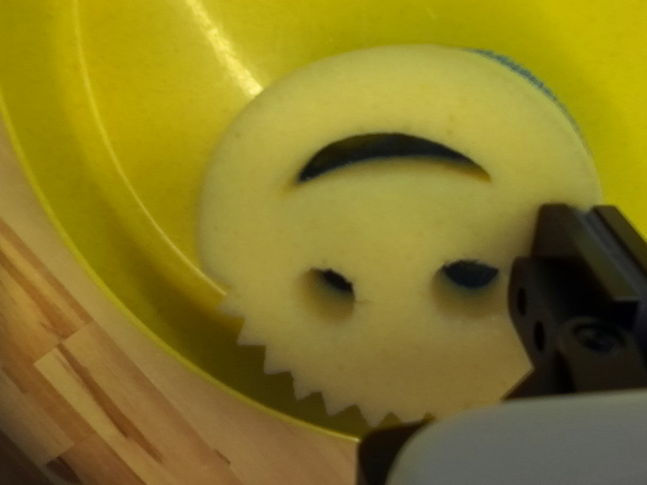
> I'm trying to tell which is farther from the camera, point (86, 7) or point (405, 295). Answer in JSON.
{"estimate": "point (86, 7)"}
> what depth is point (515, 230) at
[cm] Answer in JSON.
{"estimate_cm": 15.6}
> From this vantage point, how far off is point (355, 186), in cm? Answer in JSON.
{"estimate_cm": 15.7}
